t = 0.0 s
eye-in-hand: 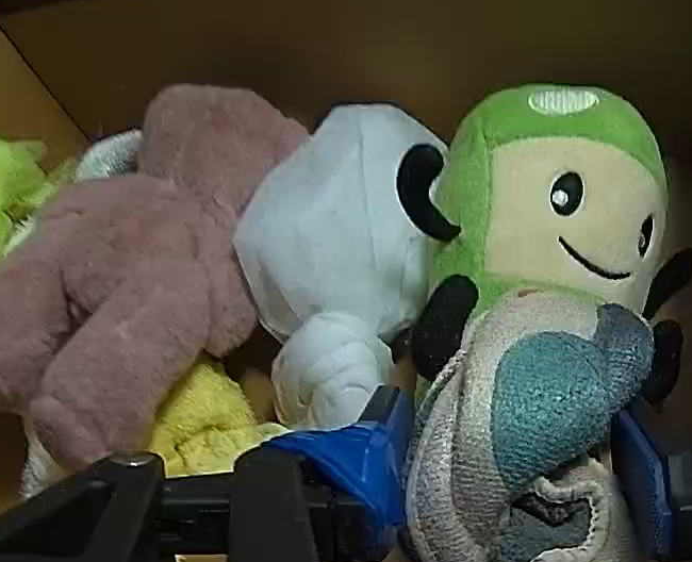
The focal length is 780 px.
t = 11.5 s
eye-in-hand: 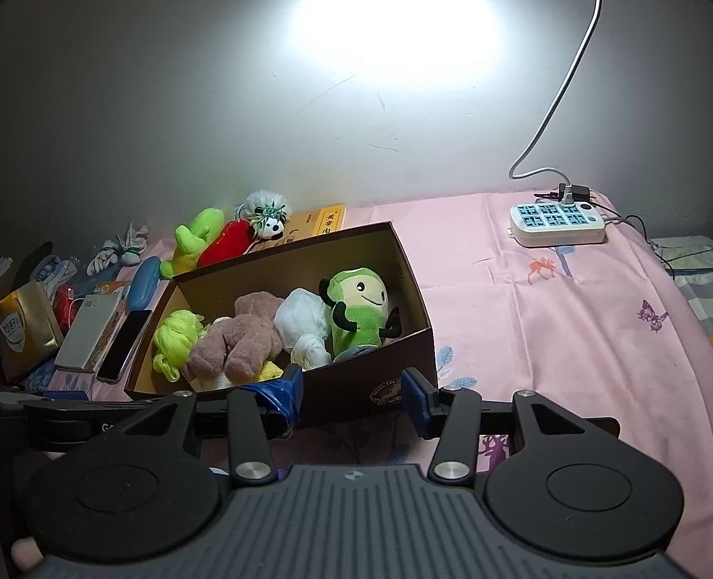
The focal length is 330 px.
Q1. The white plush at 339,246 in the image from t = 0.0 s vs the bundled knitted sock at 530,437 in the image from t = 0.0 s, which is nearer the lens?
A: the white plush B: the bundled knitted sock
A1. B

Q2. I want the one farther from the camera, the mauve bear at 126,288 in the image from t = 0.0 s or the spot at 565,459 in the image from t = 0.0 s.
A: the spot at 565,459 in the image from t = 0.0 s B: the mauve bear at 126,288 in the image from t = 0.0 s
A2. B

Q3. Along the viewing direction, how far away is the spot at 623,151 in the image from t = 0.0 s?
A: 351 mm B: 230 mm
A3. B

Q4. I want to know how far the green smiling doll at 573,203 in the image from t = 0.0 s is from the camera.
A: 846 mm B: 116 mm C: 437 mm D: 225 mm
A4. D

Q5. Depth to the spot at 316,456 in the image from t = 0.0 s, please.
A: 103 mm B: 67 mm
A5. A

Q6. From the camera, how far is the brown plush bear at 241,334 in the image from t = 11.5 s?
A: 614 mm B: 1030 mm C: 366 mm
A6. C

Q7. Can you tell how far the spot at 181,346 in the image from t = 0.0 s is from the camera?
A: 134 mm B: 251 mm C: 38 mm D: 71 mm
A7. B

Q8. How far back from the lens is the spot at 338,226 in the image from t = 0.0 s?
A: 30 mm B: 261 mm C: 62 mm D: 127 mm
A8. B

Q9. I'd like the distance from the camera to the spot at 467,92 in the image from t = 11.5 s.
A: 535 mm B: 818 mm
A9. A

